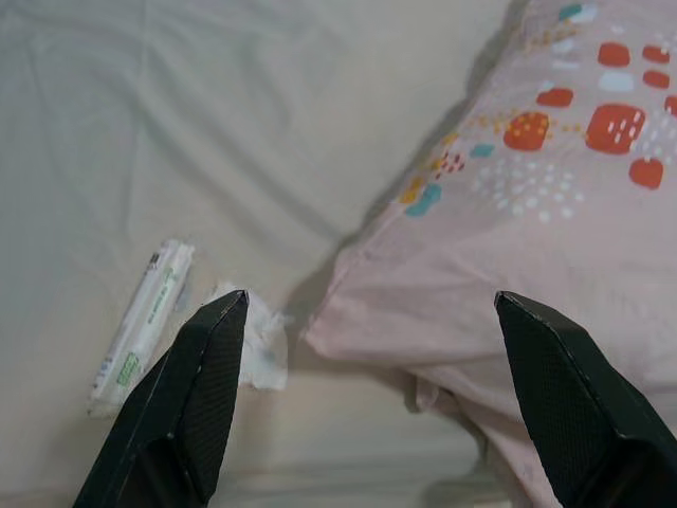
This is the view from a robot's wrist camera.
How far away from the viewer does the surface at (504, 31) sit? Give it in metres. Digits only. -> 0.577
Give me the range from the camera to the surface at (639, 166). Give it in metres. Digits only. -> 0.273
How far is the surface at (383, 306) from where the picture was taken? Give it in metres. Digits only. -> 0.261
